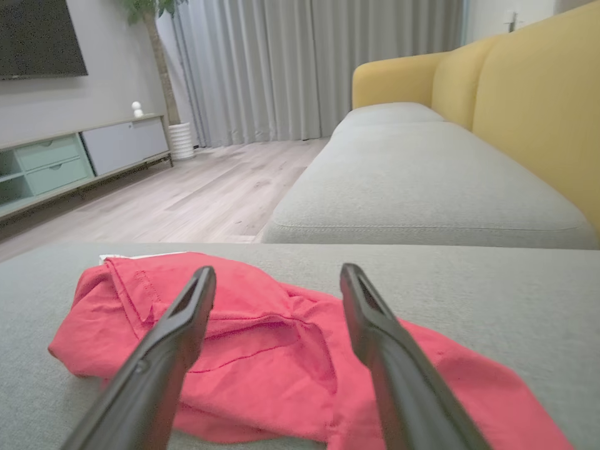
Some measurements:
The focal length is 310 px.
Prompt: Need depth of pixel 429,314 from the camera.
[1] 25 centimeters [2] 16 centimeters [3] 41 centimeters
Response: [1]

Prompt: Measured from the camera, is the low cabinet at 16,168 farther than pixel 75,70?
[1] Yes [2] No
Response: [2]

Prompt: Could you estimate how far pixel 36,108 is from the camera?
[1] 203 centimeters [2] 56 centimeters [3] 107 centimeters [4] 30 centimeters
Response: [1]

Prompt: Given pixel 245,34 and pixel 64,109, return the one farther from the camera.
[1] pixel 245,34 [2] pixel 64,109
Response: [1]

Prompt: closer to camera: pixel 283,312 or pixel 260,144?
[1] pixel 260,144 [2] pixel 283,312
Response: [2]

